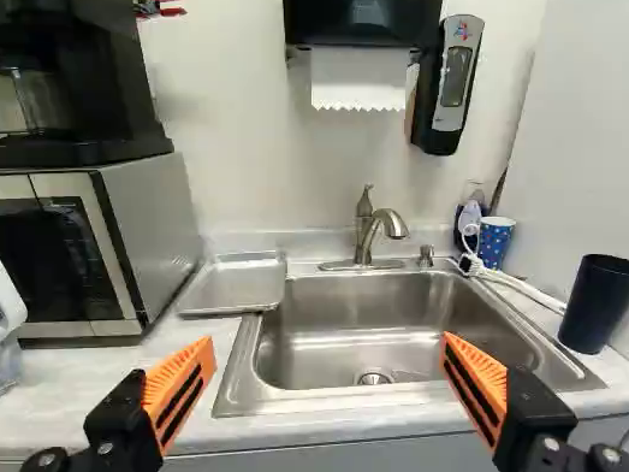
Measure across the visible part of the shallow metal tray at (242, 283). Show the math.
True span ≈ 23.9 cm
Edges: (188, 286), (284, 281)
Span in the image = √((284 - 188)² + (286 - 281)²) = 96 px
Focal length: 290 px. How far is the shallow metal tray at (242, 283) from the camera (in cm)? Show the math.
Depth = focal length × true span / span in the image = 290 × 23.9 / 96 = 72.2 cm
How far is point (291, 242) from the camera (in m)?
0.906
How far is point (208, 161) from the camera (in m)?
0.796
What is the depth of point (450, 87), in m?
0.691
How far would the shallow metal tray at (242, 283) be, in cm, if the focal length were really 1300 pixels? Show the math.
Depth = focal length × true span / span in the image = 1300 × 23.9 / 96 = 323.6 cm
